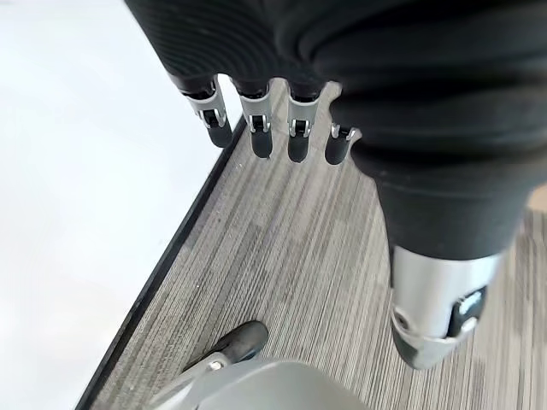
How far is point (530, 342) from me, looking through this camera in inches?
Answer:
26.2 inches
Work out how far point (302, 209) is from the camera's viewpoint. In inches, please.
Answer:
26.4 inches
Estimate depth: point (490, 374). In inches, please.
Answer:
24.4 inches
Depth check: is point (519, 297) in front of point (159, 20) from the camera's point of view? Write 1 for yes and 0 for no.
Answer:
0
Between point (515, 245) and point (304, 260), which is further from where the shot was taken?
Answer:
point (515, 245)
